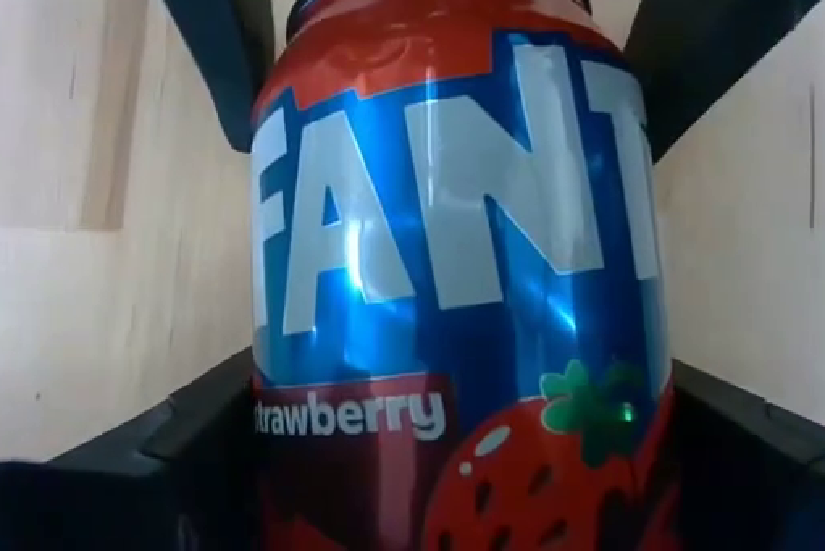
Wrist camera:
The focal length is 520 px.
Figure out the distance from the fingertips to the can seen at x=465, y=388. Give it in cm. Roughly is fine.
5cm.

